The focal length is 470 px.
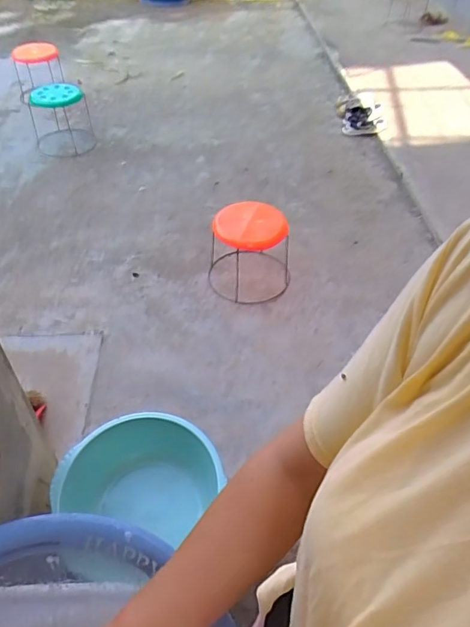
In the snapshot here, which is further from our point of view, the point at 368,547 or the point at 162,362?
the point at 162,362

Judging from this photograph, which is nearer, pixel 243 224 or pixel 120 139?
pixel 243 224

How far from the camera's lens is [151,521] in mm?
1075

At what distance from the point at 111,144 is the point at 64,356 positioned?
1459 mm

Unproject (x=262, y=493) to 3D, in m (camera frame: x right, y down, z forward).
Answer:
(0.023, 0.149, 0.391)

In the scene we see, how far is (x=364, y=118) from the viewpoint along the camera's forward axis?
2.665m

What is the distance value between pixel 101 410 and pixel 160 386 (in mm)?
194

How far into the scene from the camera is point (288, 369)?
158.6 cm

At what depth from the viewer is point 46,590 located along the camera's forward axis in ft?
1.719

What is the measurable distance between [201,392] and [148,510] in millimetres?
472

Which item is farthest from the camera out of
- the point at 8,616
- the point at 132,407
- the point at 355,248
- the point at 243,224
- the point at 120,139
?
the point at 120,139

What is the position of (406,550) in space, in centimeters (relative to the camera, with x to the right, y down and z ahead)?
(8.3, 11.5, 22.8)

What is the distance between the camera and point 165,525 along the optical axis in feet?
3.543

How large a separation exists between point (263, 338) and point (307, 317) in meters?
0.194

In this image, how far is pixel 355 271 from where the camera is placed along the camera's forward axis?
1.930 metres

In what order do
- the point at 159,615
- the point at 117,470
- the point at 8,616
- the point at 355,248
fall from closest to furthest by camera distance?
the point at 159,615 → the point at 8,616 → the point at 117,470 → the point at 355,248

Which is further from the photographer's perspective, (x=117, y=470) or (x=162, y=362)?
(x=162, y=362)

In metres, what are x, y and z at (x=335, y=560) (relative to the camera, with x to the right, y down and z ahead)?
(0.055, 0.136, 0.260)

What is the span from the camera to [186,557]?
38.9cm

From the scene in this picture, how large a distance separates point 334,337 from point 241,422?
1.570 feet

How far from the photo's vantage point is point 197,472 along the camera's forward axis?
113.5 centimetres

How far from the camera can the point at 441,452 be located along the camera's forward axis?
0.229m

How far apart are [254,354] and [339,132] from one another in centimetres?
171.5
